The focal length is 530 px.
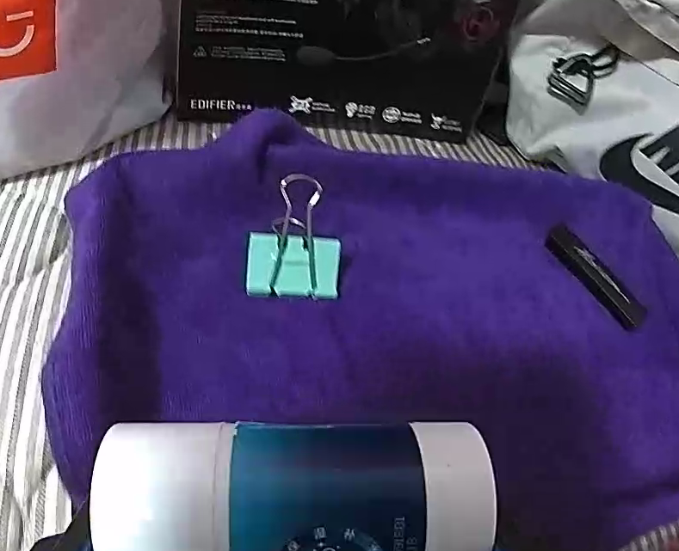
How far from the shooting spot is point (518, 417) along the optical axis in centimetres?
22.3

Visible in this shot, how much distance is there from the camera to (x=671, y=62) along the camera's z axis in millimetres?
302

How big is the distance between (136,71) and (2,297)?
154mm

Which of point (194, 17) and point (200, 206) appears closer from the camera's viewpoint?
point (200, 206)

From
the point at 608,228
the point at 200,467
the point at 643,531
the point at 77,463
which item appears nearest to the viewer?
the point at 200,467

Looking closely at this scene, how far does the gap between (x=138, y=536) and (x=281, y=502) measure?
0.086 ft

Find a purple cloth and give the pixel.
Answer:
(430, 354)

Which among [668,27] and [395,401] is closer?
[395,401]

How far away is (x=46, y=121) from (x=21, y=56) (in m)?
0.050

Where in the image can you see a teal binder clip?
[293, 261]

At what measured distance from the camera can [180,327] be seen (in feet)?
0.714

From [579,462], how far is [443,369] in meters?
0.078

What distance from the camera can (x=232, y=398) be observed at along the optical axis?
0.659ft

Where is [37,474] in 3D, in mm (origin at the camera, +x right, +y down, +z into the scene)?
(-115, 73, 167)

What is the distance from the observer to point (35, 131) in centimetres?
24.2

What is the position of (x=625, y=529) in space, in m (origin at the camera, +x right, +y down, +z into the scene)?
(0.132, 0.108, 0.192)

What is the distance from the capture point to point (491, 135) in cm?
40.3

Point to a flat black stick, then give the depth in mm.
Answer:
(595, 279), 288 mm

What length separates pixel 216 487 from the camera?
0.270 ft

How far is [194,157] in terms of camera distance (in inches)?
9.79
